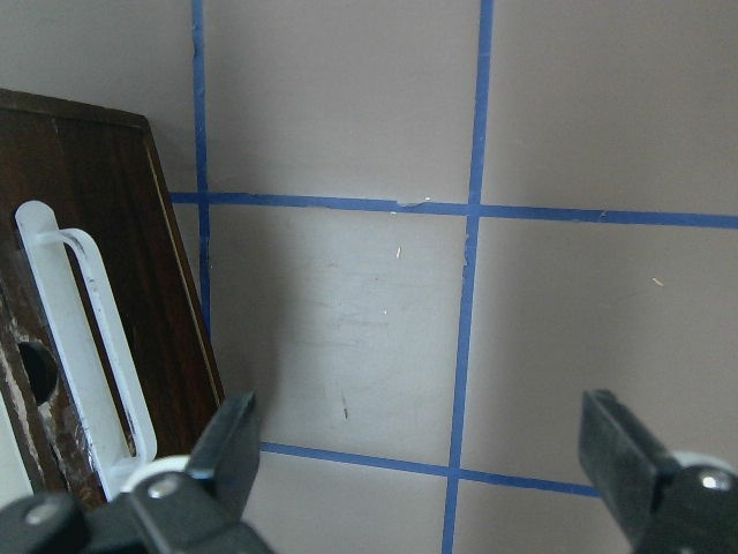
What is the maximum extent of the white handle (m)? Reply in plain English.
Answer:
The actual length of the white handle is close to 0.178 m.
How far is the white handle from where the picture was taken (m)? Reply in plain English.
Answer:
Judging by eye, the white handle is 0.329 m from the camera.
